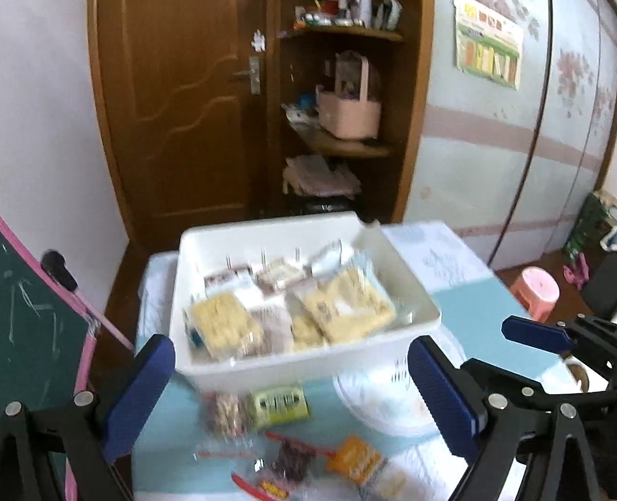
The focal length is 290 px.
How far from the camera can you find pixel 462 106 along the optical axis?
84.0 centimetres

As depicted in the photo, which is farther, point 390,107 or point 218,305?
point 390,107

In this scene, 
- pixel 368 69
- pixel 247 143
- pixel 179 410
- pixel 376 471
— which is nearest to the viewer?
pixel 376 471

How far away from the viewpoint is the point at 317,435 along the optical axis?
0.277m

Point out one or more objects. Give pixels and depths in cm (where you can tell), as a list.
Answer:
- pink stool (536, 291): 98.5 cm
- corner shelf (336, 144): 96.1 cm
- red-edged packet (276, 488): 21.9 cm
- brown-filled clear packet (226, 412)
- green packet (281, 402): 29.3 cm
- wooden door (186, 88): 111.6 cm

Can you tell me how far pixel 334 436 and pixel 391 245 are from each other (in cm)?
27.8

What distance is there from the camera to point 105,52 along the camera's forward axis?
860 mm

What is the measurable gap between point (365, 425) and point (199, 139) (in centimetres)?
138.5

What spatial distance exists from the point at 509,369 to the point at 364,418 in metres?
0.249

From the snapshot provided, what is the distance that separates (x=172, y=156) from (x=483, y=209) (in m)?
1.530

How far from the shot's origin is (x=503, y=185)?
1.129 meters

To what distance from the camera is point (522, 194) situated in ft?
3.961

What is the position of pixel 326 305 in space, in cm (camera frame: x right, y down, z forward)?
(2.4, 7.1, 37.2)

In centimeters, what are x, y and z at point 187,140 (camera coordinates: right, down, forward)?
(-58.2, -54.7, 127.0)

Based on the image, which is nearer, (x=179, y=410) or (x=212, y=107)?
(x=179, y=410)

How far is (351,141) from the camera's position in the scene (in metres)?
0.995

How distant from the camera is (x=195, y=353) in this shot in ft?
1.087

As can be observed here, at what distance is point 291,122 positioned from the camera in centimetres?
117.9
